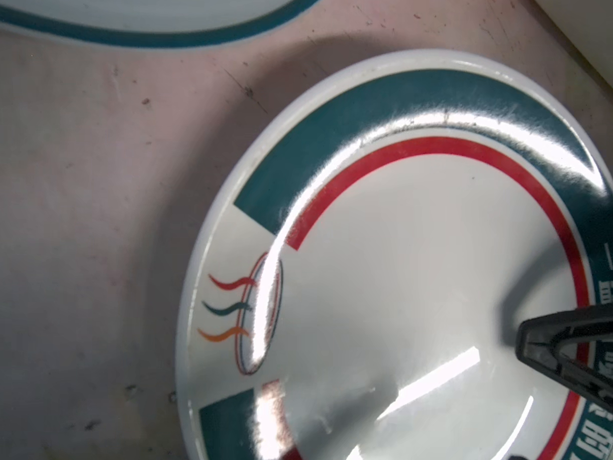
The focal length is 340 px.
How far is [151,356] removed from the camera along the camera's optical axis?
9.9 centimetres

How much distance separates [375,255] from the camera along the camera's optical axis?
0.119m

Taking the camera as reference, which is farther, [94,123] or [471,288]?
[471,288]

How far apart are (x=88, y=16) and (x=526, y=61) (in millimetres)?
190

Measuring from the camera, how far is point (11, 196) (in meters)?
0.095

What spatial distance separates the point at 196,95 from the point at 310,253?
2.20 inches

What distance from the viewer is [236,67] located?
11.7 centimetres

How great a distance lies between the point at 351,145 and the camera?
0.109m

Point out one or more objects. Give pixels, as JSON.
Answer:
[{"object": "green partial ring", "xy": [325, 145]}]

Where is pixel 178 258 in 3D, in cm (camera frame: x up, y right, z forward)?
(-0.8, -3.6, 10.5)

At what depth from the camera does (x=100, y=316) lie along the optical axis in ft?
0.317

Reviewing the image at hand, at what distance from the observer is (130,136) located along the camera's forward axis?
105mm

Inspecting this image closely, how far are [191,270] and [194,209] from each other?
2.4 cm

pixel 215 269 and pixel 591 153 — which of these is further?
pixel 591 153

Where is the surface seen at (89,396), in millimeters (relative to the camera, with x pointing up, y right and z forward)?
(-41, -56, 93)

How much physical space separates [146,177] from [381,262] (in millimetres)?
77

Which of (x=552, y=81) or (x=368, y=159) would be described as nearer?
(x=368, y=159)

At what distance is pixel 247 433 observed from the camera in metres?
0.096
